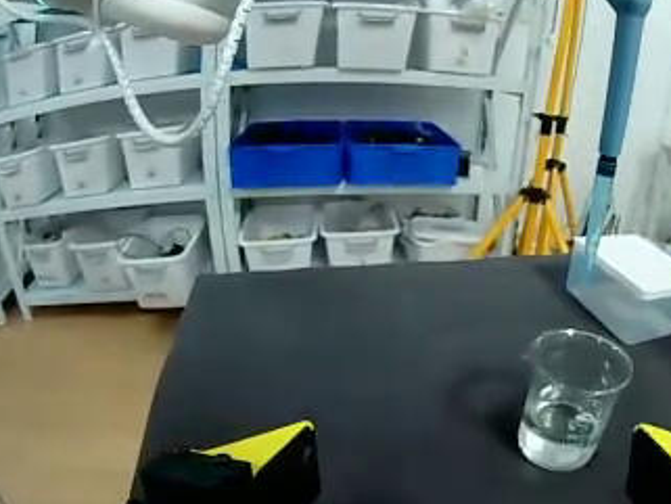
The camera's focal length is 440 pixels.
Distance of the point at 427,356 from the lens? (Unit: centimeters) around 37 centimeters
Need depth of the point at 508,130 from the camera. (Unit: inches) around 78 inches
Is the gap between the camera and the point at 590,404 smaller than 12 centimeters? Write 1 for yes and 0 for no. 0
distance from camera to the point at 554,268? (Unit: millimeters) around 511 millimeters
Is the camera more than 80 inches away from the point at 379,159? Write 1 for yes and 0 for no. 0
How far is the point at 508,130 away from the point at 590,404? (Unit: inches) around 80 inches
